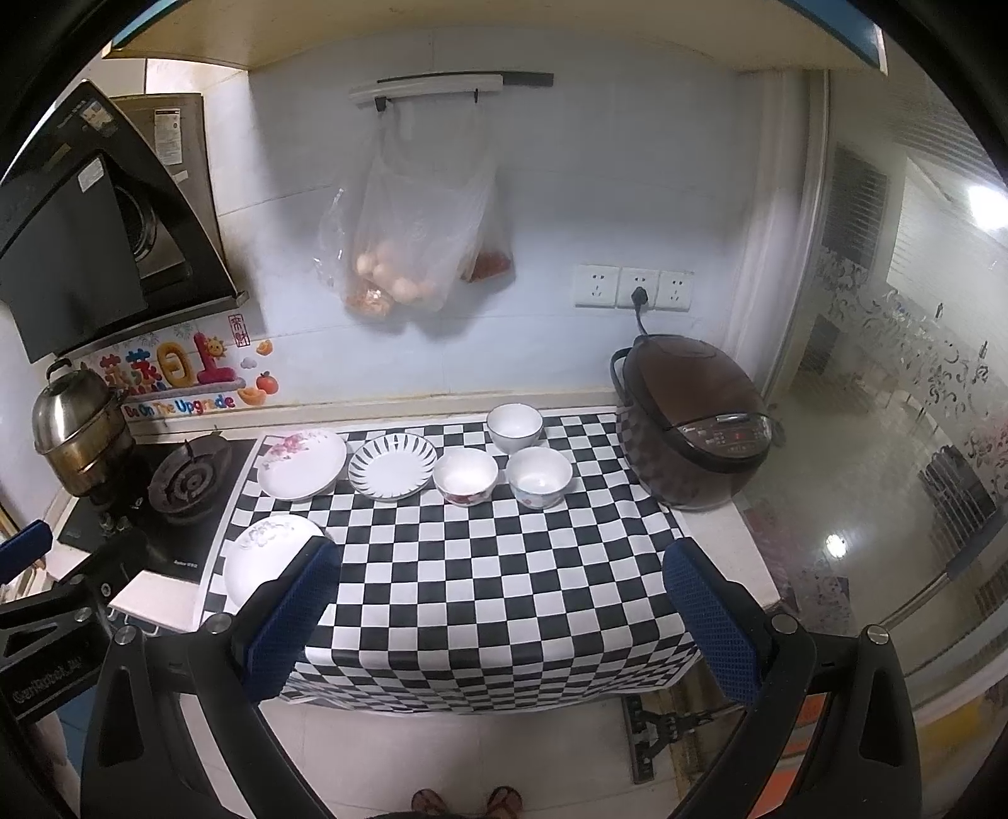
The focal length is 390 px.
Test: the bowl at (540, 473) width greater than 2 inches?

Yes.

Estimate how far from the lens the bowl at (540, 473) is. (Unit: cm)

Roughly 67.4 centimetres.

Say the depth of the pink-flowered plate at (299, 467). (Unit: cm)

Roughly 73.3 centimetres.

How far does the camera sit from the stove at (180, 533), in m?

Roughly 0.565 metres.

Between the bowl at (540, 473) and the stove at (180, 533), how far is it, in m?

Roughly 0.738 metres.

